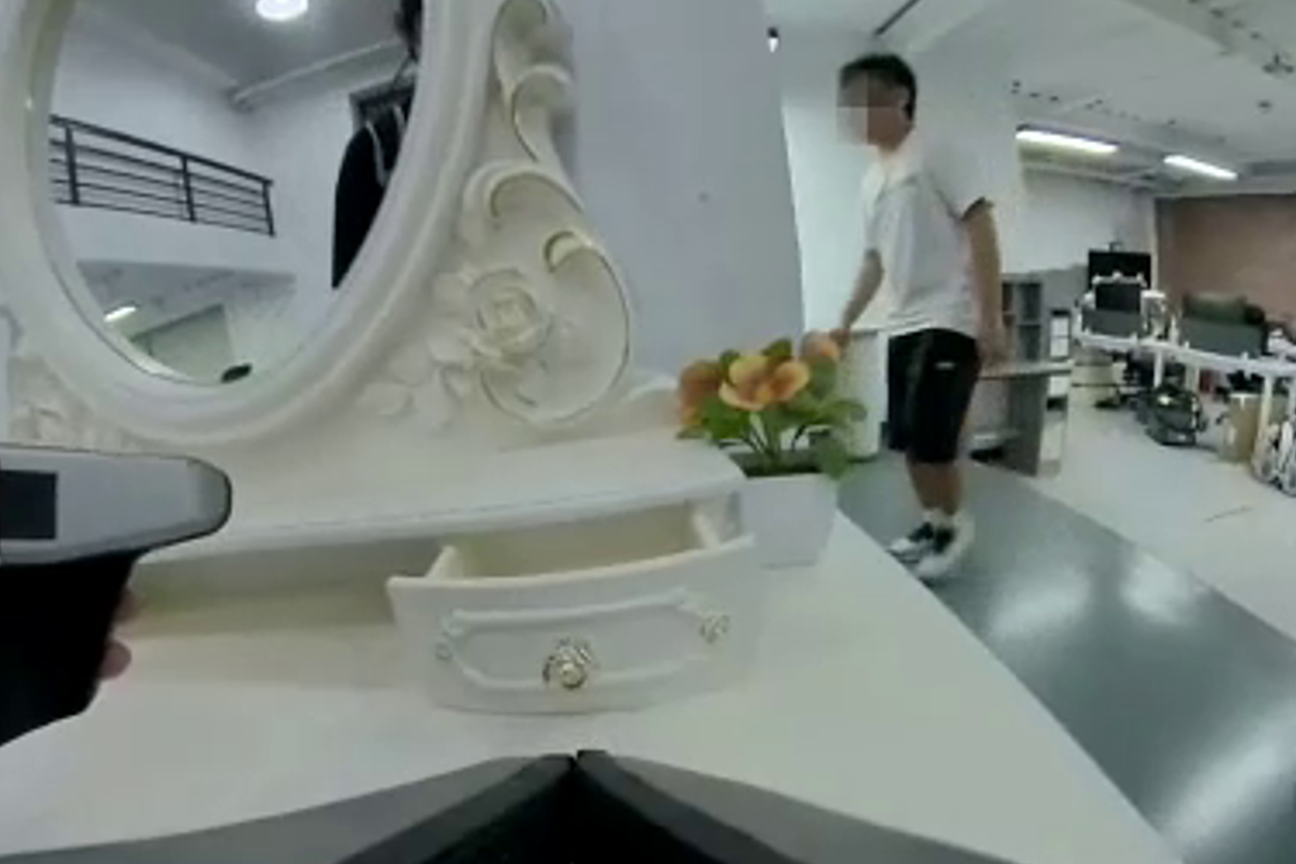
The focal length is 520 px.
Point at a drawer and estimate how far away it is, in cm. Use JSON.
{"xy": [616, 613], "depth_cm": 22.0}
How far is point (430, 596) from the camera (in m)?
0.23
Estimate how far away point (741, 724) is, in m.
0.21
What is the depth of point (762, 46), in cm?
31.8
